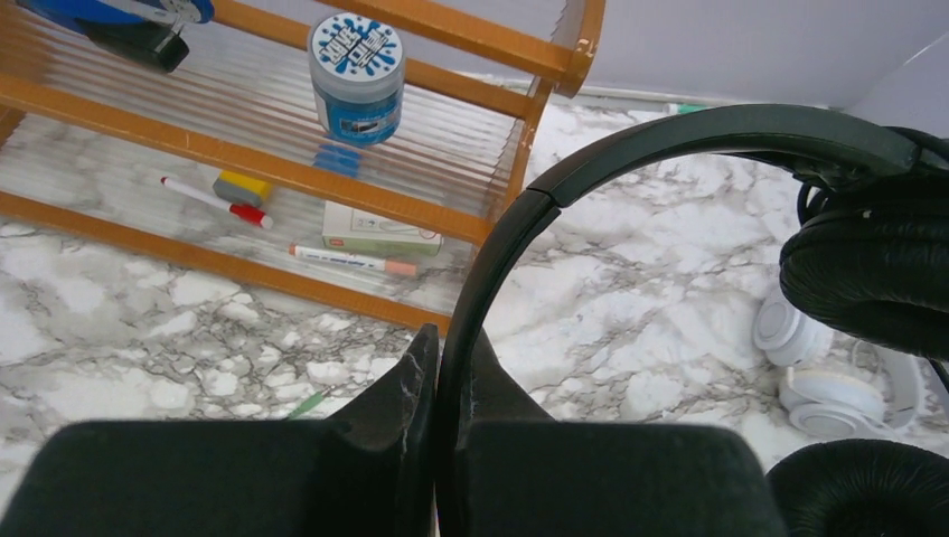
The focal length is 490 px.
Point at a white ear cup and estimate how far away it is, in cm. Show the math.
Pixel: (792, 338)
Endpoints: (758, 312), (815, 357)
Span in pixels = √((815 - 758)² + (357 - 312)²) = 73 px
Actual span ≈ 7.5 cm
Depth = focal length · actual span / span in pixels = 490 · 7.5 / 73 = 50.3 cm
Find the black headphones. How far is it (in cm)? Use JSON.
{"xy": [864, 257], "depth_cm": 11.3}
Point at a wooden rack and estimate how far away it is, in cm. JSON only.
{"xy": [222, 114], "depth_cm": 47.5}
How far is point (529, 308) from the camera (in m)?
0.522
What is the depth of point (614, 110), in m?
0.643
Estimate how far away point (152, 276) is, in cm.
45.5
